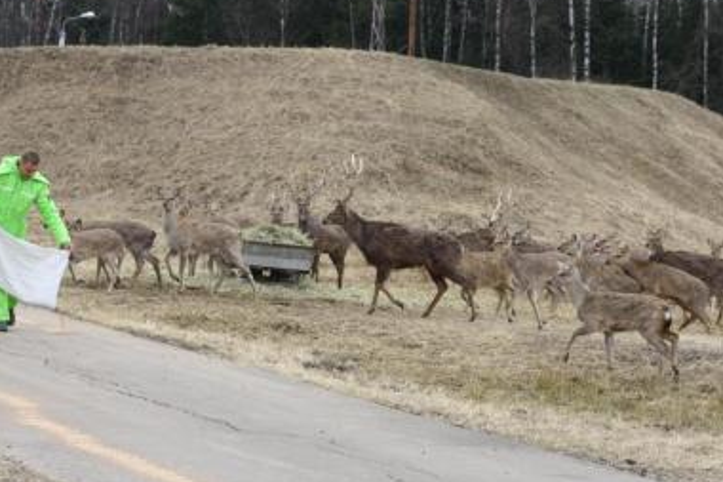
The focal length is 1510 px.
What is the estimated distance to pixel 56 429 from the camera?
11.1m

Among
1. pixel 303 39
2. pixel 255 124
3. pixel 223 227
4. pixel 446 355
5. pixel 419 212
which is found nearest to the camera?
pixel 446 355

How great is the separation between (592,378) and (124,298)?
29.4ft

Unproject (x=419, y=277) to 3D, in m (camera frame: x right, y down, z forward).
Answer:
(1.27, 0.79, 33.03)

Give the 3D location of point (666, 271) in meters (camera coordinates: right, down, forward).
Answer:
(4.52, 0.45, 22.13)

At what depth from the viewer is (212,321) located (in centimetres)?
2139

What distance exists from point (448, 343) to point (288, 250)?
264 inches

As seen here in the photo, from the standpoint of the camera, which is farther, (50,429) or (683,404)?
(683,404)

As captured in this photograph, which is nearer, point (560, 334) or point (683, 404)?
point (683, 404)

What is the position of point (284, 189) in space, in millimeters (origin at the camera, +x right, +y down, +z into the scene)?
(-2045, -1364, 40363)

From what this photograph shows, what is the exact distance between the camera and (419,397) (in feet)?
49.6

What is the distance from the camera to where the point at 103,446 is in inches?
416

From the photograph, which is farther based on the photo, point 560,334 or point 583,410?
point 560,334

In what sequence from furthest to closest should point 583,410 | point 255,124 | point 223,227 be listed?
point 255,124
point 223,227
point 583,410

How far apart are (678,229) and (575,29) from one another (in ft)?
87.7

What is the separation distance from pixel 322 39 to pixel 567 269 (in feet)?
175

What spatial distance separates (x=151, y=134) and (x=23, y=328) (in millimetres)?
30533

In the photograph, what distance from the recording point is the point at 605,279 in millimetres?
22546

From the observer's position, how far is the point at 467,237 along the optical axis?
28.9 m

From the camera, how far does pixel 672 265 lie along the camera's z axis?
24603 mm

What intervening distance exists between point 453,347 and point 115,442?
941cm

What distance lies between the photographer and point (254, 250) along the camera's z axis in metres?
26.0

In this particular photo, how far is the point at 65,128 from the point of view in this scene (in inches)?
1960
